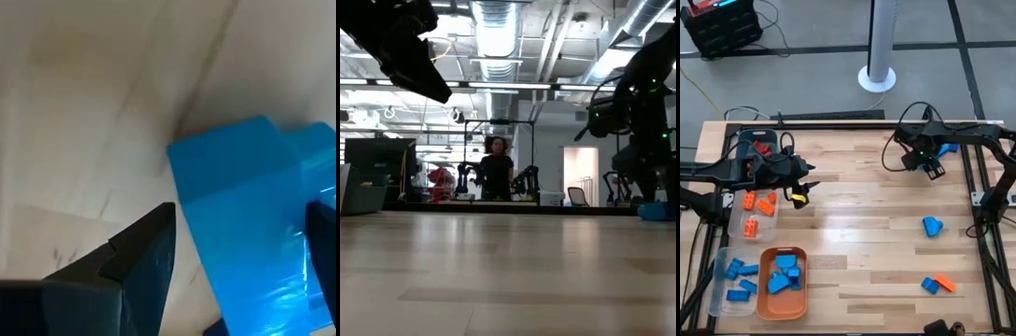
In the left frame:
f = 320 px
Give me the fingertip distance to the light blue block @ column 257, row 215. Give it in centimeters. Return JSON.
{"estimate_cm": 1.1}
